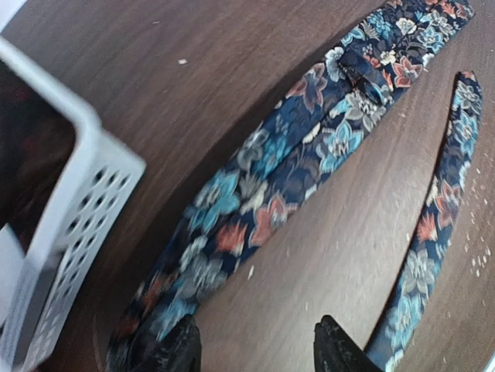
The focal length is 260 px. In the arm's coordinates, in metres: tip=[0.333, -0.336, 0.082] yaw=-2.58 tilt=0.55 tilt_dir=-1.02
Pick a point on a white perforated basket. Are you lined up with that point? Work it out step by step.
White perforated basket: at (78, 241)
Going straight down, the gripper lands at: (255, 288)
Error right in the image ≈ -0.102 m
Error up in the image ≈ 0.029 m
Image right, in the arm's axes = (cos(yaw), sin(yaw)) = (cos(-2.58), sin(-2.58)) = (-0.846, -0.533)
Image up, in the arm's axes = (-sin(yaw), cos(yaw)) = (0.533, -0.846)
Move = error right * image right + error up * image up = -0.102 * (-0.846, -0.533) + 0.029 * (0.533, -0.846) = (0.102, 0.030) m
New position = tip + move = (0.333, -0.336) + (0.102, 0.030) = (0.435, -0.306) m
Distance to move = sqrt(0.102^2 + 0.030^2) = 0.106 m
Lined up (within 0.02 m)? 0.106 >= 0.02, so no
